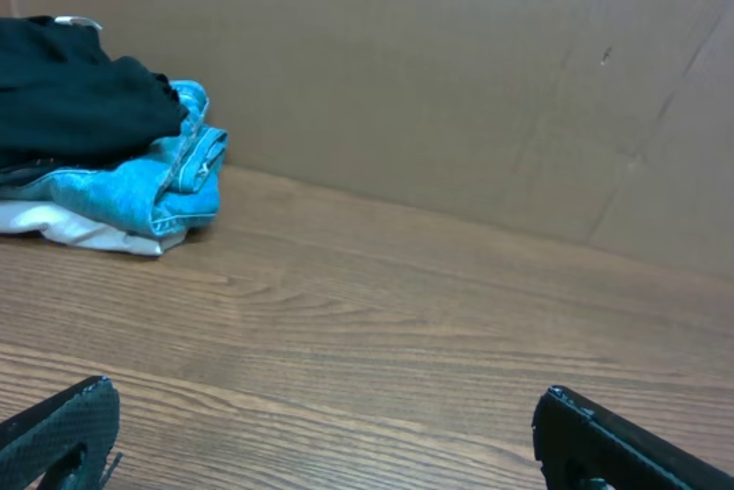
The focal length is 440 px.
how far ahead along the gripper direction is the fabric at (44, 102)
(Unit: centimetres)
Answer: Still 29.2 centimetres.
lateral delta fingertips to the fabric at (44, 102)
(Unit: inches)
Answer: About 9.0 inches left, I think.
